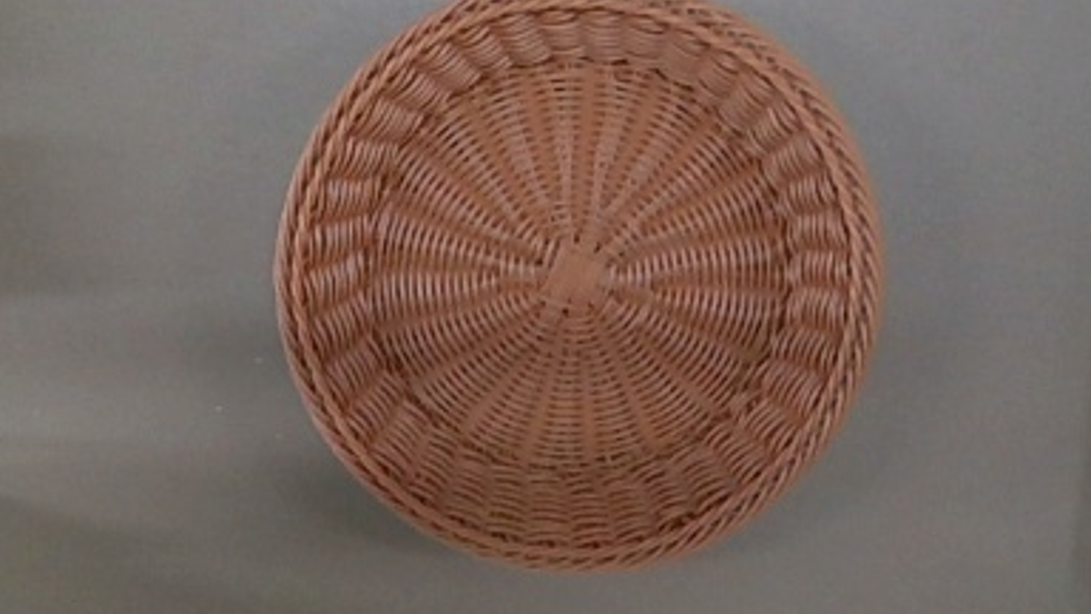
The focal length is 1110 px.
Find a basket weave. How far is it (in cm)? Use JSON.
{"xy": [581, 251], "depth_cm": 57.5}
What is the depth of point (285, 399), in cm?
60.8
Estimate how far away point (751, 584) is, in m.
0.619
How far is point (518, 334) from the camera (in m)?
0.586
